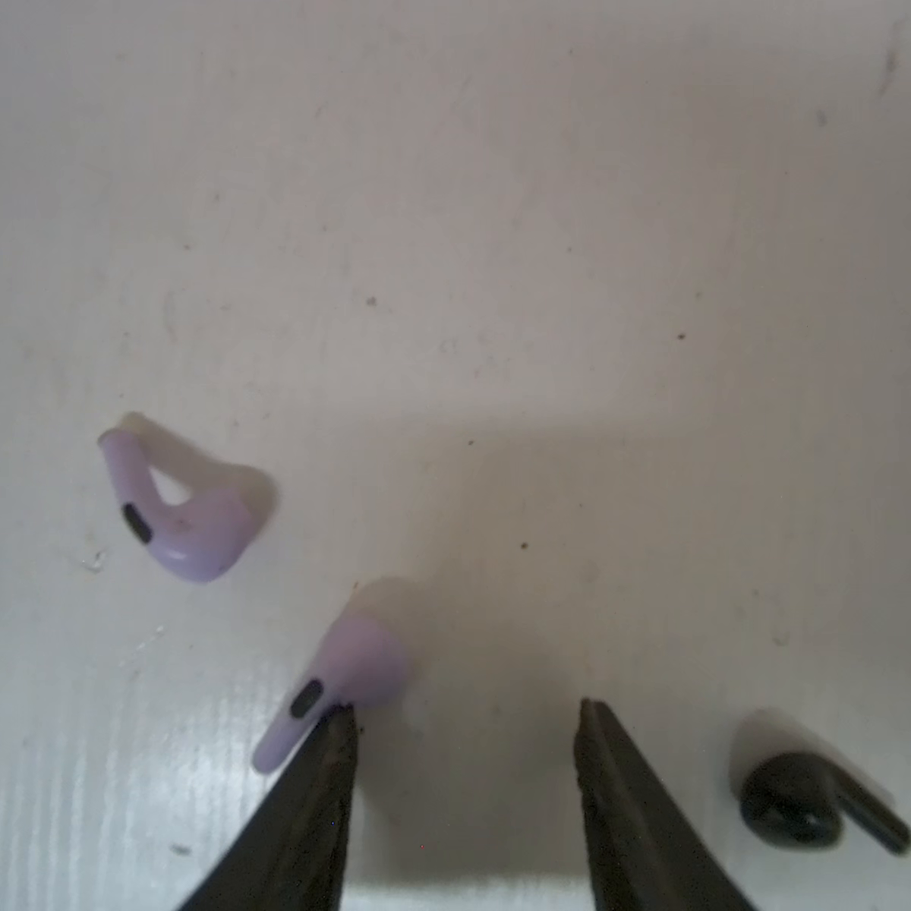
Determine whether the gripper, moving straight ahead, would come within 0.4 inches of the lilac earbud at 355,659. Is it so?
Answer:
no
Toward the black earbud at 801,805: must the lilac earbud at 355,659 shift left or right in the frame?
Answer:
right
